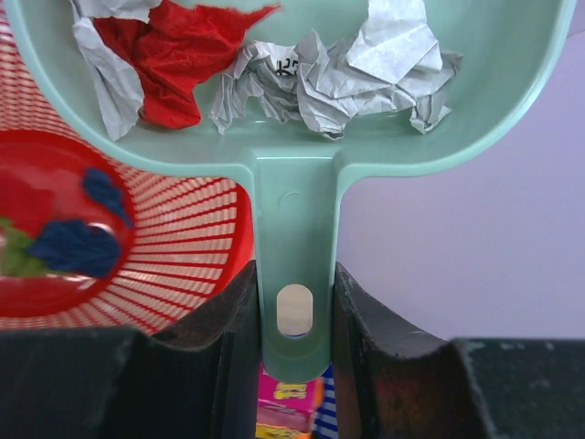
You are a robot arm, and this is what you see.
Q1. Check if pixel column 431, row 282 is closer to camera than pixel column 525, row 40.
A1. no

Q2. So how far away from us is the pale green dustpan at column 292, row 174 in this picture in cm?
A2. 10.9 centimeters

Q3. Between the red scrap at column 174, row 46 and pixel column 16, row 292, which is at greater depth?
A3. pixel column 16, row 292

Q4. Which of these is closer to the viewer: pixel column 150, row 94 or pixel column 243, row 204?
A4. pixel column 150, row 94

